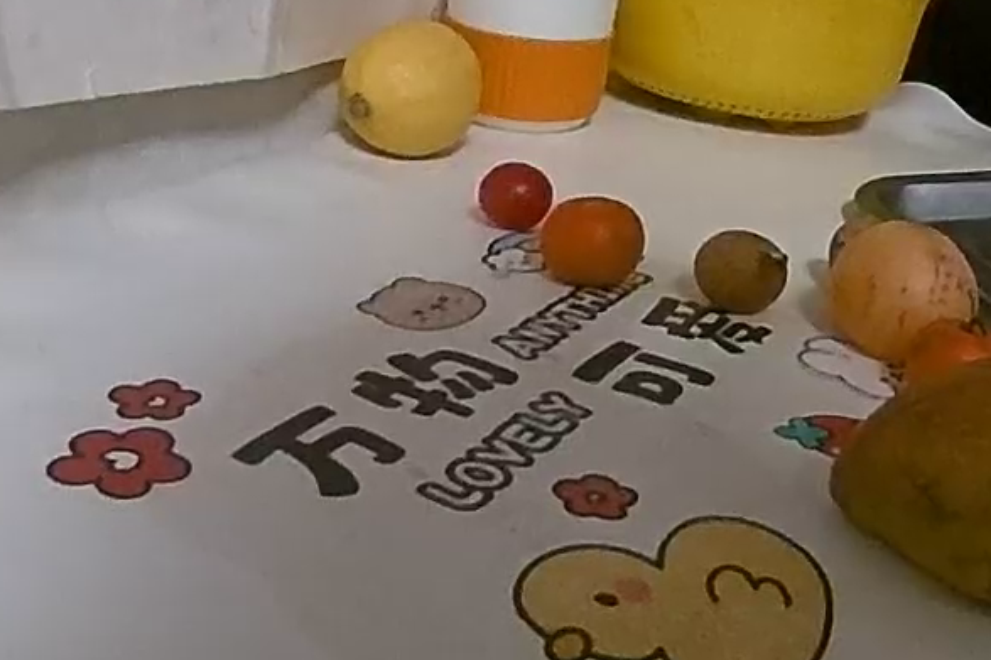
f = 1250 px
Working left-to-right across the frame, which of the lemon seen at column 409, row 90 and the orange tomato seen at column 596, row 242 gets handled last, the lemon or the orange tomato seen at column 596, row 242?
The orange tomato.
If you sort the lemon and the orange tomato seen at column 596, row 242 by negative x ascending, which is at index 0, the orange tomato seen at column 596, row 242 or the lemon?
The orange tomato.
